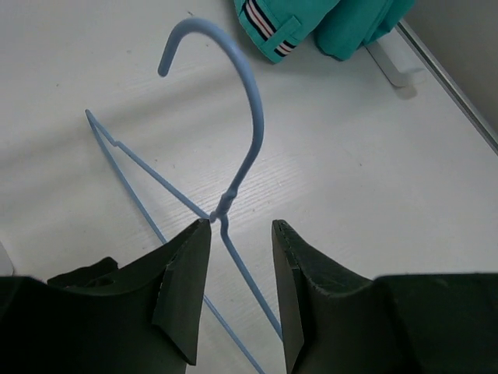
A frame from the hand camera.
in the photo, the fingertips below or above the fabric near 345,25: Below
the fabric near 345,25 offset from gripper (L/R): Right: 11.4 cm
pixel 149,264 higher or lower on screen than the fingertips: Lower
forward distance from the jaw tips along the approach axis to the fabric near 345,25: 28.2 cm
